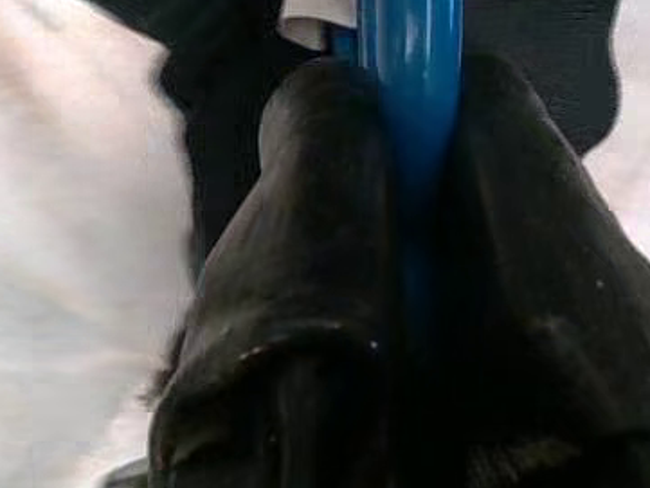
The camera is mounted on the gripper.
the spot at (8, 415) camera distance: 61.8 centimeters.
the spot at (135, 135) observed depth: 61.9 centimeters.
camera range to the spot at (485, 78): 7.6 centimeters.
the spot at (90, 307) distance from viewpoint: 62.0 centimeters.
distance between the spot at (90, 307) and the spot at (103, 395): 7.3 centimeters.
